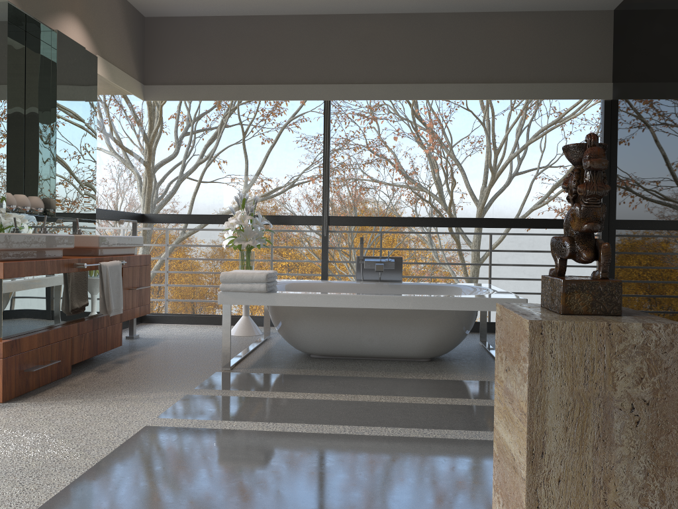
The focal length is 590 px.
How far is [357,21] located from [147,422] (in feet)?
14.0

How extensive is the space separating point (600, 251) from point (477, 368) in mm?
2874

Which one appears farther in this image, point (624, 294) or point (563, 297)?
point (624, 294)

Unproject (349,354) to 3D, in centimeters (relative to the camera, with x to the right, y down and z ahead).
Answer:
(7, 75, 414)

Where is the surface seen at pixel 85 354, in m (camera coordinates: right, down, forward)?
(-1.62, 0.67, 3.75)

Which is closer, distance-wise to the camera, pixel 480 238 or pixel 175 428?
pixel 175 428

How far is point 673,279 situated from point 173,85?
15.2 feet

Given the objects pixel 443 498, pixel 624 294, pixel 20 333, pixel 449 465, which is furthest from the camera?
pixel 624 294

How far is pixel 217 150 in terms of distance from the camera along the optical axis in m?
7.87

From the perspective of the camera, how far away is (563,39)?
5.42 m

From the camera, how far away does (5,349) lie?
9.73ft

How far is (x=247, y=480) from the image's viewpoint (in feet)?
6.72

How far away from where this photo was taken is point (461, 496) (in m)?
1.95

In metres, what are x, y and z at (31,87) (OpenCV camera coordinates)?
(-2.20, -1.15, 4.19)

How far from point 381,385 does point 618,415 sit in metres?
2.42

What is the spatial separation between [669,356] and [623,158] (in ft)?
14.9

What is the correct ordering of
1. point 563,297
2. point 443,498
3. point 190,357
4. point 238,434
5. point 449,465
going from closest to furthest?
point 563,297 → point 443,498 → point 449,465 → point 238,434 → point 190,357

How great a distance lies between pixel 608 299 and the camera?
1.19 meters

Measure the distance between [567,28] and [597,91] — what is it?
65cm

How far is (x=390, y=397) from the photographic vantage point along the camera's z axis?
3.18m

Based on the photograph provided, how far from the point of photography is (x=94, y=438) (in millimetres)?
2457

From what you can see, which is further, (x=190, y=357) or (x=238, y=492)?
(x=190, y=357)

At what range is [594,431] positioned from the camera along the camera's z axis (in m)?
1.10
